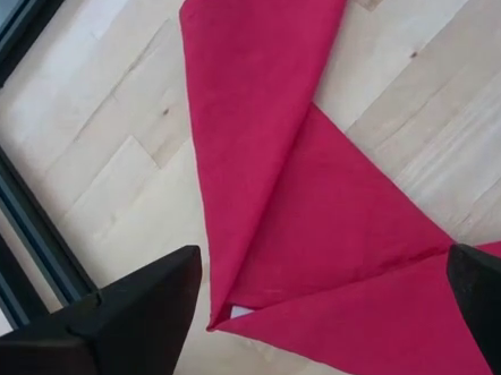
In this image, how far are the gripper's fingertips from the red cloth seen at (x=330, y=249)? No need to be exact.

6 inches

